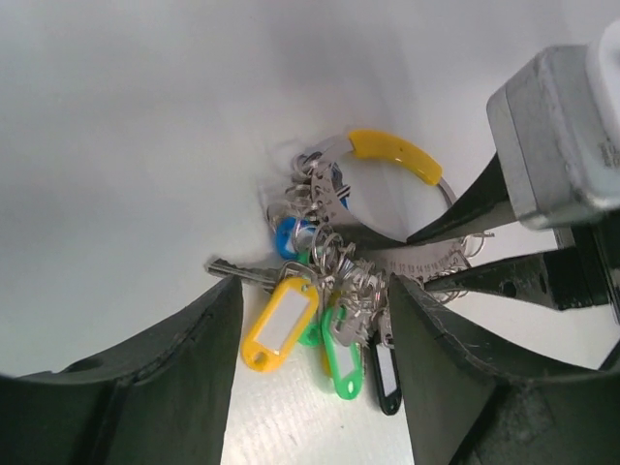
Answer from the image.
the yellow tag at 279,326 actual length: 5 cm
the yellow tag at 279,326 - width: 2 cm
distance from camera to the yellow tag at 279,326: 20 cm
